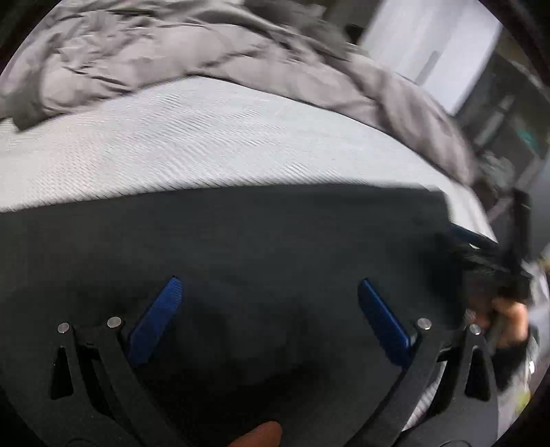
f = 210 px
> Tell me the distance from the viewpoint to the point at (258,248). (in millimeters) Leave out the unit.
182
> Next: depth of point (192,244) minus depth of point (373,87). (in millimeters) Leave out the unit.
-227
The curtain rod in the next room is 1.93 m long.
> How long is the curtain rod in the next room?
1.93 m
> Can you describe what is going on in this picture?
A gripper with two blue-padded fingers faces a large piece of black fabric laid over a white surface. Crumpled greyish bedding lies along the far side. At the right, a hand holds a dark device next to the fabric.
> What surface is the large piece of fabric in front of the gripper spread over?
It is spread over what looks like a bed with a white, textured cover.
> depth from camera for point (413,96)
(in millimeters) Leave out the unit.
387
